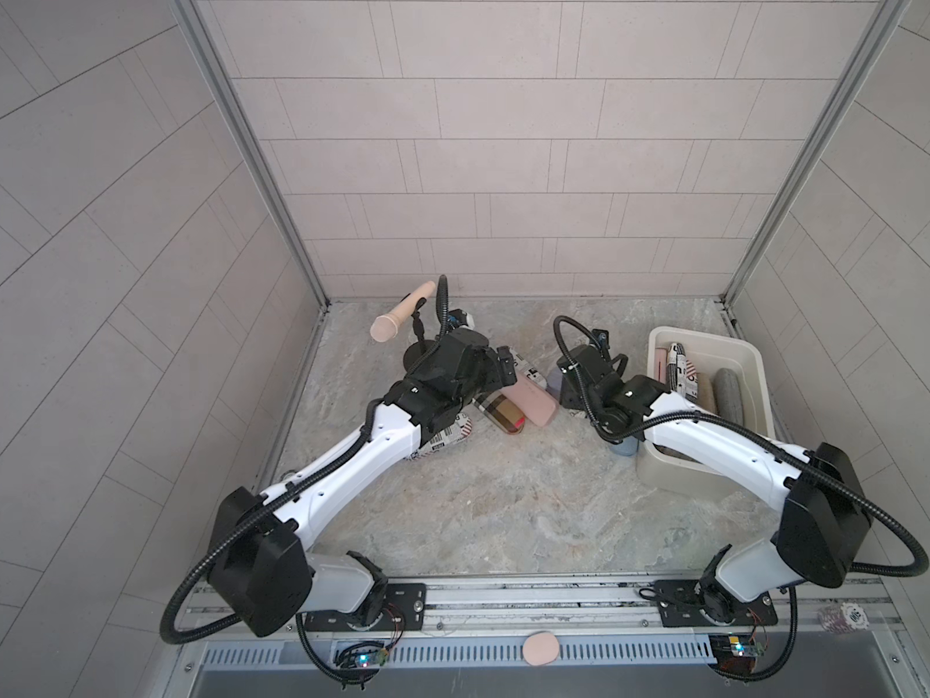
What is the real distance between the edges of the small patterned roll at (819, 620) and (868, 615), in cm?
7.0
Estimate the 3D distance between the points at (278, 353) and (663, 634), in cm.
98.8
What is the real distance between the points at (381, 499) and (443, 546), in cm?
15.9
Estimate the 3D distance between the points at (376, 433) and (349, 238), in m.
0.731
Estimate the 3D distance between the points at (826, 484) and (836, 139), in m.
0.797
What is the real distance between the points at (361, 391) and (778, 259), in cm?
106.8
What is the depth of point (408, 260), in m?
1.160
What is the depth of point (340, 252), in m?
1.140
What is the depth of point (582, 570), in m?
0.786
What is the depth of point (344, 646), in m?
0.717
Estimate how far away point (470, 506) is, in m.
0.855
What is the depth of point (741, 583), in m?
0.624
